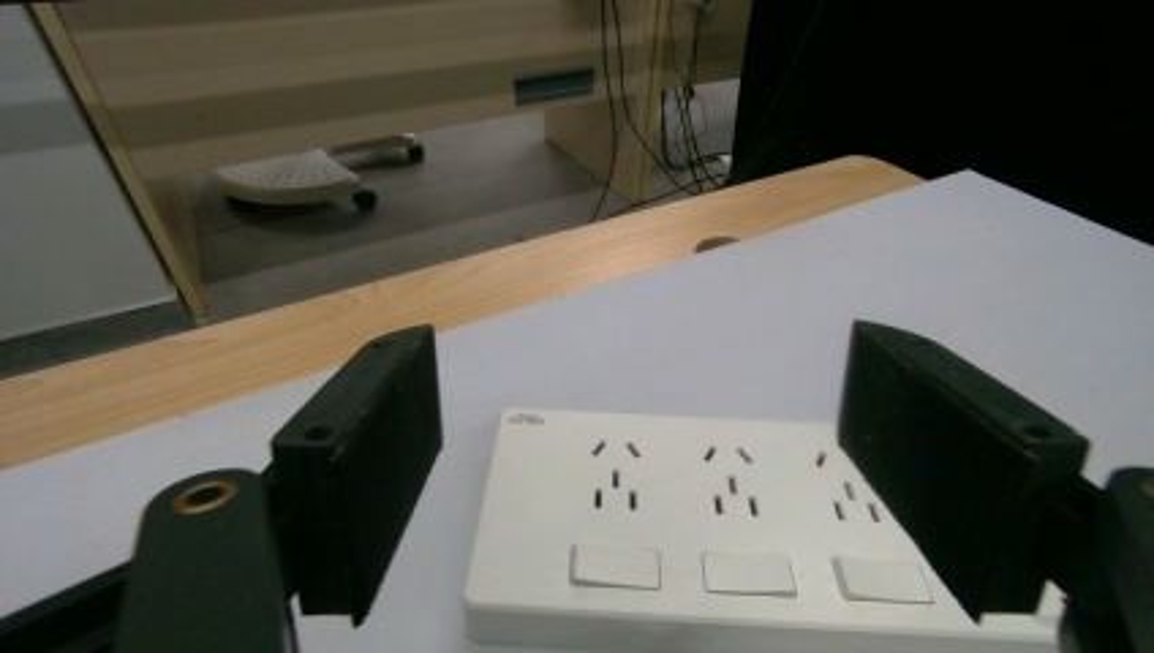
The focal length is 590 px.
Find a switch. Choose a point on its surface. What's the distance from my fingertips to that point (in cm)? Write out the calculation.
Where the fingertips would meet: at (627, 366), depth ≈ 11.4 cm
Switch: at (621, 567), depth ≈ 19.3 cm
Forward = object depth − fingertip depth = 19.3 − 11.4 = 7.9 cm
Right of the fingertips ≈ 0.5 cm
Down from the fingertips ≈ 7.1 cm
Straight-line distance = √(forward² + right² + down²) = √(7.9² + 0.5² + 7.1²) = 10.6 cm
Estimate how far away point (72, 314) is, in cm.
119.2
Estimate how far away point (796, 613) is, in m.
0.18
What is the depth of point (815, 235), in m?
0.41
